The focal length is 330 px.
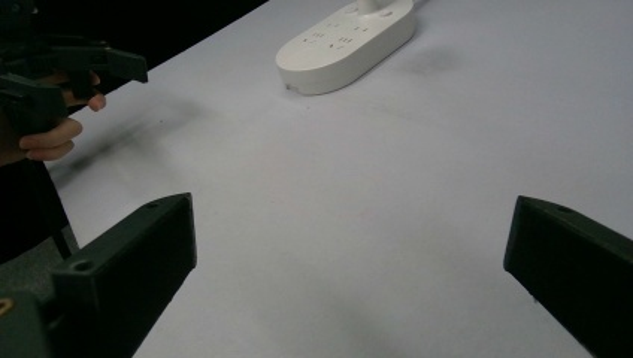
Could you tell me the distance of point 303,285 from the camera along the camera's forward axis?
193 mm

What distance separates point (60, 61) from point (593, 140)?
1.415 feet

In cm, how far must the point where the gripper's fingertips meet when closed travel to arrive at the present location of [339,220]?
10.9

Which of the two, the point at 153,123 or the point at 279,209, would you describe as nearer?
the point at 279,209

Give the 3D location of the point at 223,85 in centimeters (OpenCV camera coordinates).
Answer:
(-12.0, -12.1, 42.0)

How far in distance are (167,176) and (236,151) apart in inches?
2.82

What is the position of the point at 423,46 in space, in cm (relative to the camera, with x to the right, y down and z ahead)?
(11.4, -14.0, 34.4)

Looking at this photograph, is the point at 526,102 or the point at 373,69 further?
the point at 373,69

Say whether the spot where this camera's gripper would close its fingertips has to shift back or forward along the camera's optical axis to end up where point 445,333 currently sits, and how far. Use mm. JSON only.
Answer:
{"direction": "forward", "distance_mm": 42}

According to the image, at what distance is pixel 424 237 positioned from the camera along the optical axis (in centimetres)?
19.2

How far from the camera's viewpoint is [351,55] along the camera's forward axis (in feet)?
1.035

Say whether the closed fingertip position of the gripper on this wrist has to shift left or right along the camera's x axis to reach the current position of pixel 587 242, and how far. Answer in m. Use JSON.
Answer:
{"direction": "right", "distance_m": 0.048}

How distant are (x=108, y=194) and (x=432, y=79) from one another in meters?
0.332

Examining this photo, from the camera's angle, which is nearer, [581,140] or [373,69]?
[581,140]

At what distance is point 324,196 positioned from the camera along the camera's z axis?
0.780 ft

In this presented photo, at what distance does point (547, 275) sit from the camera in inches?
3.05

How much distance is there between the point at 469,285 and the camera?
167 mm

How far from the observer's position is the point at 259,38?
1.651 ft

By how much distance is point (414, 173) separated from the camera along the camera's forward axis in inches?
8.98

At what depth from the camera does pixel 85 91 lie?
32.4 cm

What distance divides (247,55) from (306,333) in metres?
0.402

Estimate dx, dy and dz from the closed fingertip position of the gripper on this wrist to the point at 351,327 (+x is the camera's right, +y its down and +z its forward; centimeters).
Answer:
(1.0, 7.1, 5.7)

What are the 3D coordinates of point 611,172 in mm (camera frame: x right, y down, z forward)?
(170, -4, 186)

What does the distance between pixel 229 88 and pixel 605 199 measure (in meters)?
0.375

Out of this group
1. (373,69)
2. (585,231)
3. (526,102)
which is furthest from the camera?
(373,69)

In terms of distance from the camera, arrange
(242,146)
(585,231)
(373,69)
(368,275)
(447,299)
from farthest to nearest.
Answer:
(373,69), (242,146), (368,275), (447,299), (585,231)

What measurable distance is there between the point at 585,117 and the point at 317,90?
0.219m
